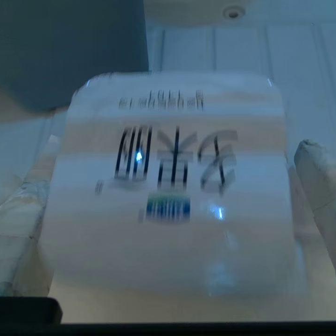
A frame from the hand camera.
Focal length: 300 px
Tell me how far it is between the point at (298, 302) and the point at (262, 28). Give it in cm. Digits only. 15.6
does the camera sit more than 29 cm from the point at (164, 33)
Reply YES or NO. NO
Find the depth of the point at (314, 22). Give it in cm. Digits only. 18.7
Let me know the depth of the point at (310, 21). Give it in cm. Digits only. 18.8
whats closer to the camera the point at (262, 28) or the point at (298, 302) point at (298, 302)
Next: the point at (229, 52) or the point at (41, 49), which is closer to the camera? point at (41, 49)
